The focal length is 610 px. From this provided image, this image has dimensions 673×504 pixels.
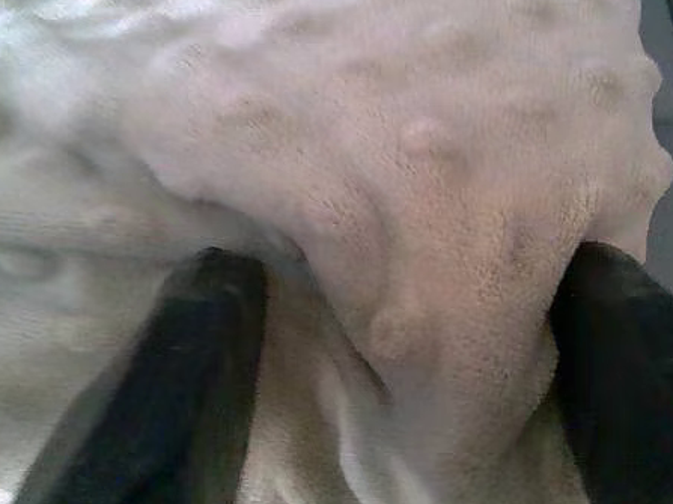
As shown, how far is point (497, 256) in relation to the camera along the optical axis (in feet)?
0.255

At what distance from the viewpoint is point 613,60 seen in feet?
0.327

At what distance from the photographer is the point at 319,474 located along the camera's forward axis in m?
0.096

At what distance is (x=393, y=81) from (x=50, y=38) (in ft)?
0.196

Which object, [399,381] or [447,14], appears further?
[447,14]

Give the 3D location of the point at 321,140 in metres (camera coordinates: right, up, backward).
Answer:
(-0.002, 0.015, -0.082)

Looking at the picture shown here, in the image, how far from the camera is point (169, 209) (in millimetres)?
92

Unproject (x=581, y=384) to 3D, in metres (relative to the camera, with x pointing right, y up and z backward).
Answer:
(0.032, -0.017, -0.079)

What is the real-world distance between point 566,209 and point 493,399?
0.027 m

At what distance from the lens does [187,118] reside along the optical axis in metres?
0.087

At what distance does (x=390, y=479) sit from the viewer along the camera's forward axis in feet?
0.291

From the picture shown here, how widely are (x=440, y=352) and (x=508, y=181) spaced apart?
0.081 feet

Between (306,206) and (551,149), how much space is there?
1.43 inches

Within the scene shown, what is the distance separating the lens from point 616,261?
79 mm

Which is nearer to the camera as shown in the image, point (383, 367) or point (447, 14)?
point (383, 367)

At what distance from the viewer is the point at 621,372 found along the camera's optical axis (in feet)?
0.229

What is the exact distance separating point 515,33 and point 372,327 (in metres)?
0.058

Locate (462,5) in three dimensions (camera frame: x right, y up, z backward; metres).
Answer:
(0.022, 0.044, -0.105)

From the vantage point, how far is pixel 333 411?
3.63 inches

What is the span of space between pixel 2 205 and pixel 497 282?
7.4 cm
